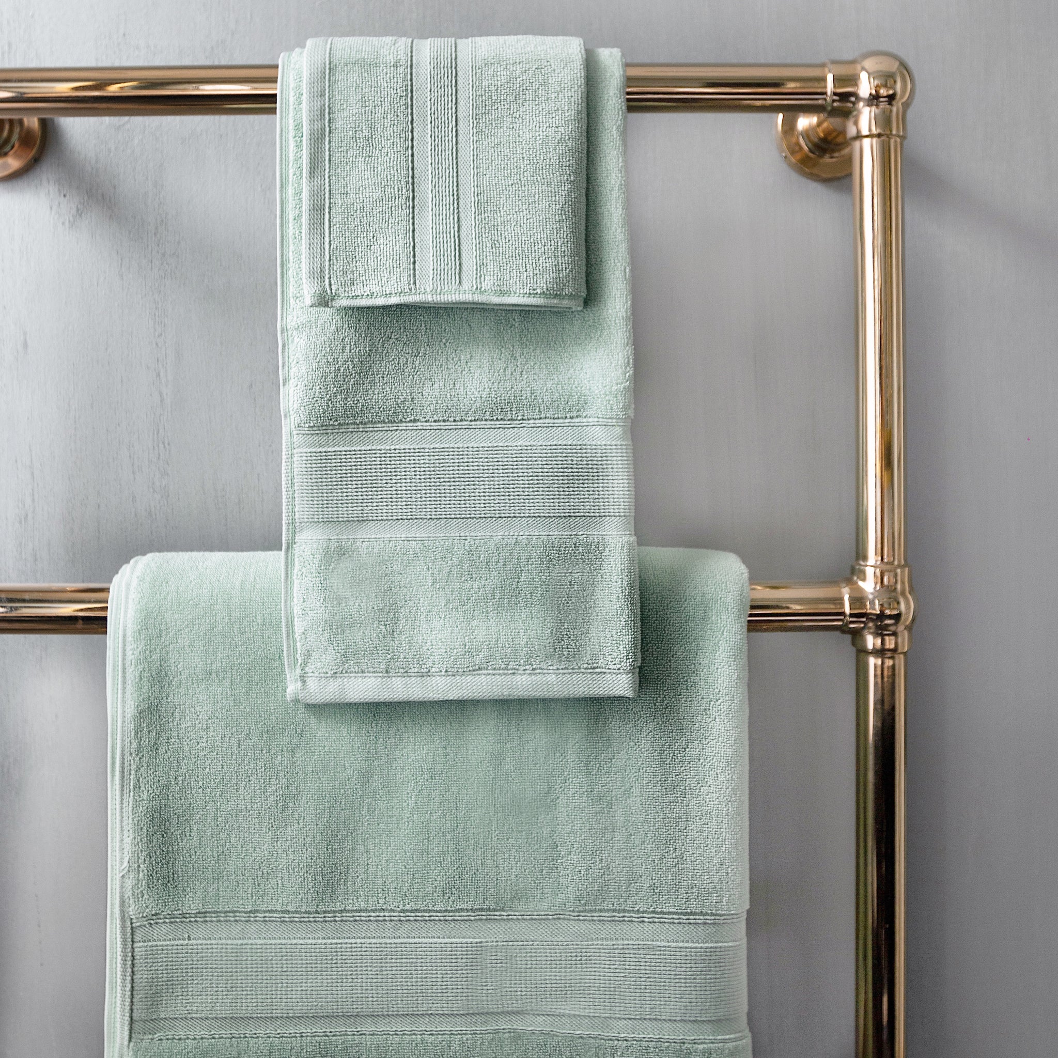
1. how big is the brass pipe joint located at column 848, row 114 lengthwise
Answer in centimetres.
8.4 cm.
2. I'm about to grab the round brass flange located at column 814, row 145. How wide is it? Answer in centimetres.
Looks like 5.5 cm.
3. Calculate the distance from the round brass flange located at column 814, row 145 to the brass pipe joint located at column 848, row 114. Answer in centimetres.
Looks like 9.7 cm.
